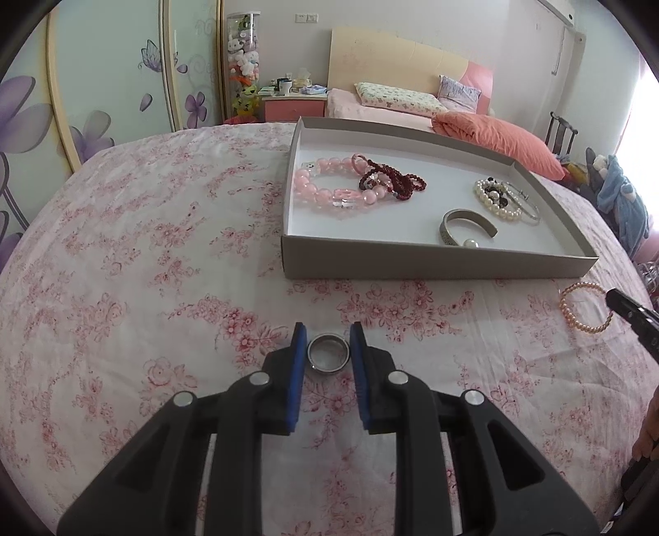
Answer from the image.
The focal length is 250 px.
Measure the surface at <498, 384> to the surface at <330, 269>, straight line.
Estimated: 12.6 cm.
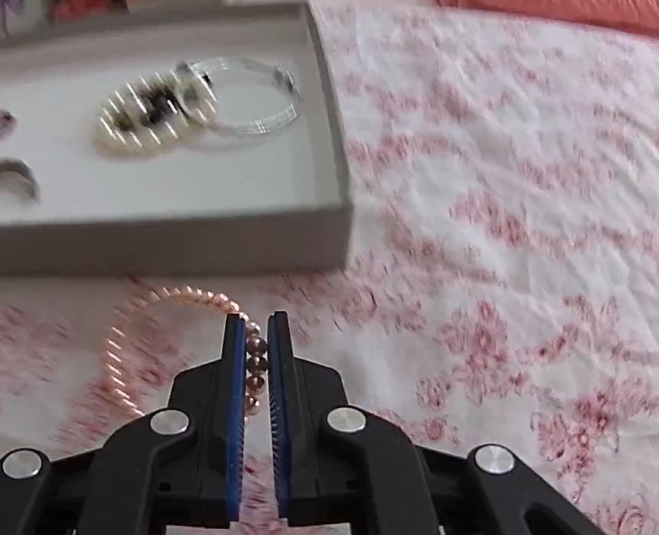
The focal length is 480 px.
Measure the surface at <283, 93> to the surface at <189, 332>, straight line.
Estimated: 15.9 cm.
